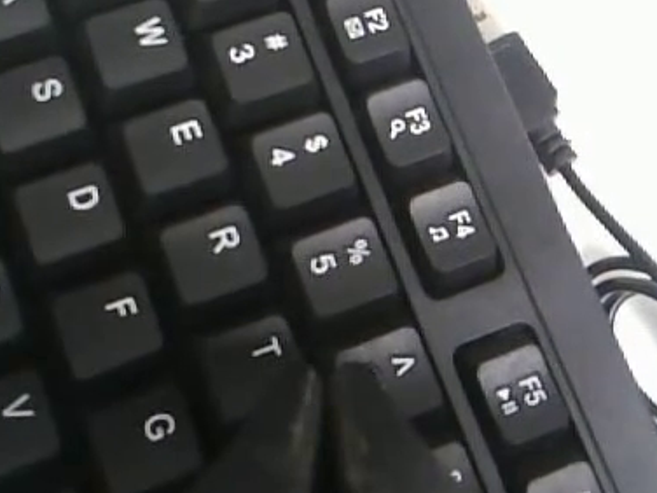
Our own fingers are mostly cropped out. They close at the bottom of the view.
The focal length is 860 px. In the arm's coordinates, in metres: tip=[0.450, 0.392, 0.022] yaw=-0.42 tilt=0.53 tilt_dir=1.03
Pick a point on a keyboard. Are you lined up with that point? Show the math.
Keyboard: at (138, 133)
Going straight down, the gripper lands at: (317, 464)
Offset right in the image ~ -0.030 m
Offset up in the image ~ 0.052 m
Image right, in the arm's axes = (cos(yaw), sin(yaw)) = (cos(-0.42), sin(-0.42)) = (0.913, -0.408)
Image up, in the arm's axes = (-sin(yaw), cos(yaw)) = (0.408, 0.913)
Move = offset right * image right + offset up * image up = -0.030 * (0.913, -0.408) + 0.052 * (0.408, 0.913) = (-0.006, 0.060) m
Goal = tip + move = (0.450, 0.392) + (-0.006, 0.060) = (0.444, 0.452) m
Length of the move = sqrt((-0.006)**2 + 0.060**2) = 0.060 m
Lined up (within 0.02 m)? 0.060 >= 0.02, so no
